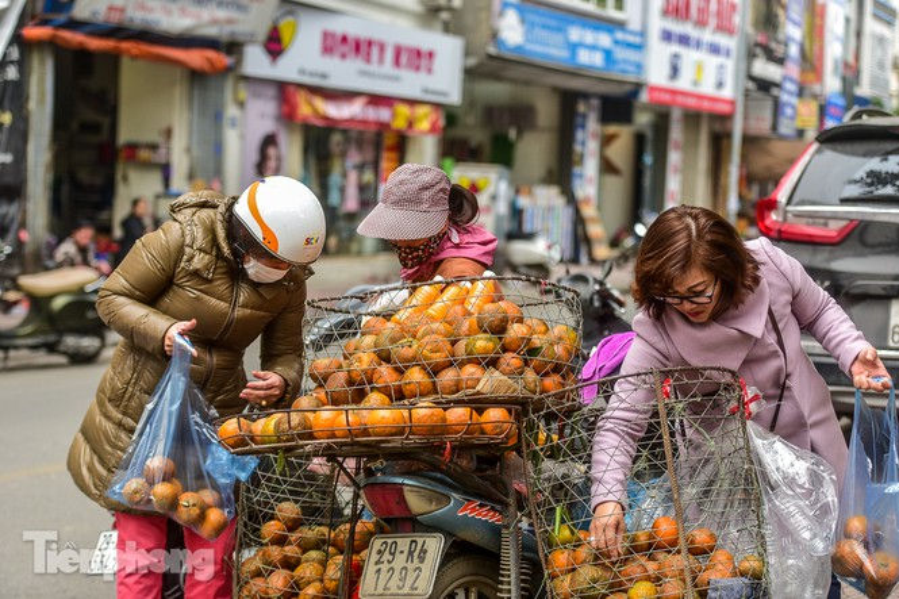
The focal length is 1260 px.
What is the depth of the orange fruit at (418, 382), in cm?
337.3
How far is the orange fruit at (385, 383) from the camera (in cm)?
340.0
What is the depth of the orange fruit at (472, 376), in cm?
333.8
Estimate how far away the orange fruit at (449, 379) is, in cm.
333.0
